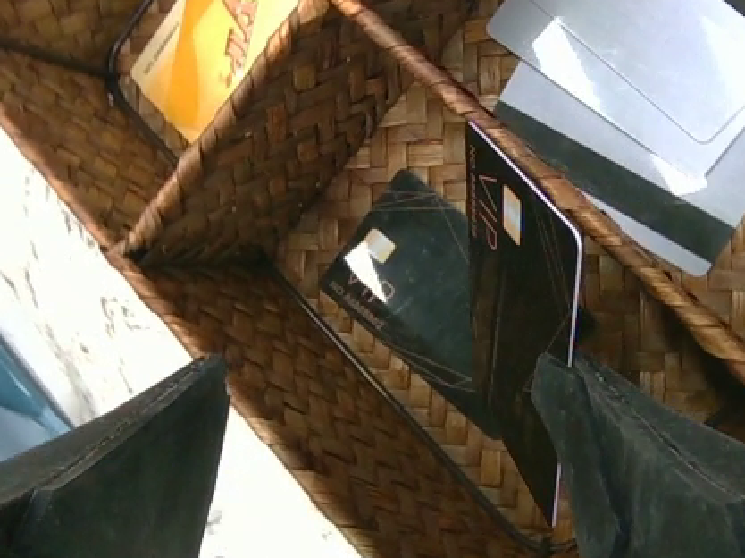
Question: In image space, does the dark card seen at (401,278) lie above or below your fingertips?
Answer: above

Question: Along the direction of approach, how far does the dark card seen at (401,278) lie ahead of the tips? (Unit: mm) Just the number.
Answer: 79

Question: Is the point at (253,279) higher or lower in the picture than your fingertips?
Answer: higher

